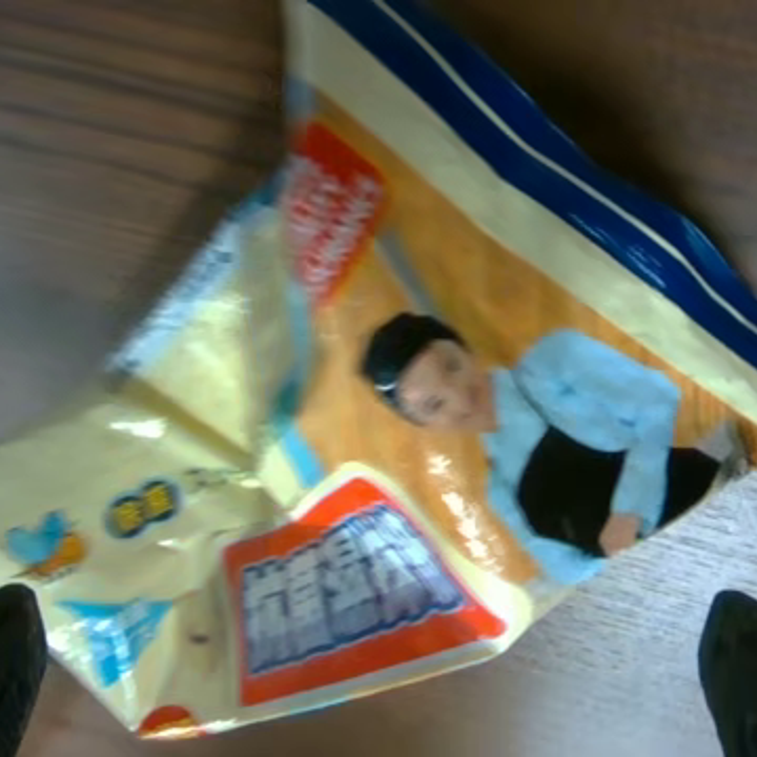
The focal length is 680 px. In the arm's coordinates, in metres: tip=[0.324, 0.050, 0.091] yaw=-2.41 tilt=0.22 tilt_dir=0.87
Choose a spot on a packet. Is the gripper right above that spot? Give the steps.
Packet: at (451, 375)
Going straight down, the gripper lands at: (408, 490)
Offset right in the picture ≈ 0.006 m
Offset up in the picture ≈ 0.023 m
Picture right, in the arm's axes = (cos(yaw), sin(yaw)) = (cos(-2.41), sin(-2.41)) = (-0.744, -0.668)
Picture up, in the arm's axes = (-sin(yaw), cos(yaw)) = (0.668, -0.744)
Move = offset right * picture right + offset up * picture up = 0.006 * (-0.744, -0.668) + 0.023 * (0.668, -0.744) = (0.011, -0.021) m
Goal = tip + move = (0.324, 0.050) + (0.011, -0.021) = (0.335, 0.029) m
Distance to move = sqrt(0.011^2 + (-0.021)^2) = 0.024 m
Lined up (within 0.02 m)? 0.024 >= 0.02, so no
